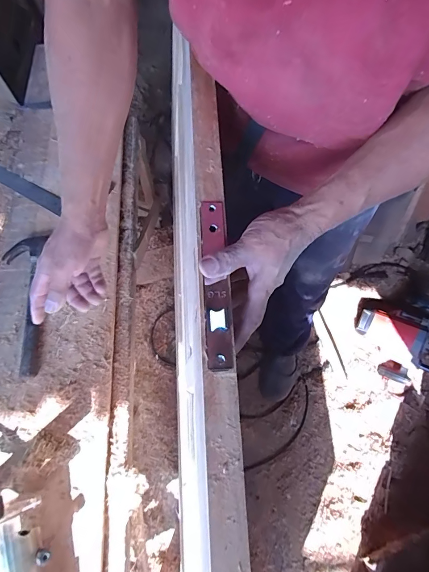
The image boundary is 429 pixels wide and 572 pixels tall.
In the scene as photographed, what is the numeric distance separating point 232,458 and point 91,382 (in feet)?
1.453

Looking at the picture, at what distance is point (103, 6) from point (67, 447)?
62.9cm

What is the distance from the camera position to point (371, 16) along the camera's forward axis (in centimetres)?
22.3

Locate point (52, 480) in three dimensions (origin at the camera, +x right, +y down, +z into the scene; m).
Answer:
(-0.275, 0.331, 0.583)

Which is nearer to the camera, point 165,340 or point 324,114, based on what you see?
point 324,114

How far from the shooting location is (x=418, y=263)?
1.329 m

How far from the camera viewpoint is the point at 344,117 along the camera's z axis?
32.1 cm

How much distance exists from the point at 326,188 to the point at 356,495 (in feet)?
3.392

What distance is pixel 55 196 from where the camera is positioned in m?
0.770

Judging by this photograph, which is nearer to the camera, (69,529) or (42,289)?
(42,289)

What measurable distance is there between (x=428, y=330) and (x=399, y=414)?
286 mm

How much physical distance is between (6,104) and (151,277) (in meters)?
0.805

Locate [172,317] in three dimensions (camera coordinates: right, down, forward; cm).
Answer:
(-14.8, 11.1, 119.4)

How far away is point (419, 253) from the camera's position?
4.396 feet

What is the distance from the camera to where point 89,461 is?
1.958ft

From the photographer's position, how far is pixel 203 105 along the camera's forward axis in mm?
383

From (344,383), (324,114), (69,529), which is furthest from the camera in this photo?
(344,383)

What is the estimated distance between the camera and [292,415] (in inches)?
43.20

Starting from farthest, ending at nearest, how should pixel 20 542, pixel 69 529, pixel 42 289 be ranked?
pixel 69 529
pixel 20 542
pixel 42 289

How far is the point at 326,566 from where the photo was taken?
0.955 metres

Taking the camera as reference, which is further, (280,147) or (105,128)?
(280,147)

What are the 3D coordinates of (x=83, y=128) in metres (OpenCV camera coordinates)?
(-0.145, -0.174, 0.378)

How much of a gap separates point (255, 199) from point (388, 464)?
0.918 meters
